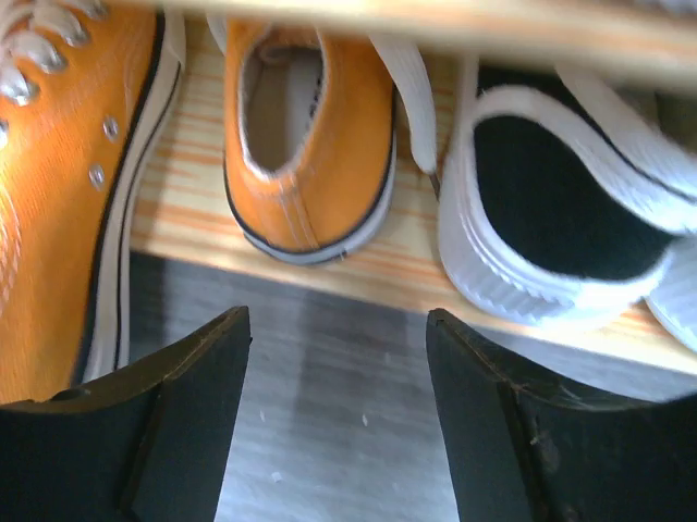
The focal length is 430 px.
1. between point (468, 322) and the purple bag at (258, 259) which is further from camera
not found
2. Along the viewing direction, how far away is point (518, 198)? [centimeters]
about 12.4 centimetres
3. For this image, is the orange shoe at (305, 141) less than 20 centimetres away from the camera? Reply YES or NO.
YES
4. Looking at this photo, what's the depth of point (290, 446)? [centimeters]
about 17.3 centimetres
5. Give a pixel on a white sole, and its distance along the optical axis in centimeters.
(521, 280), 12.9 centimetres
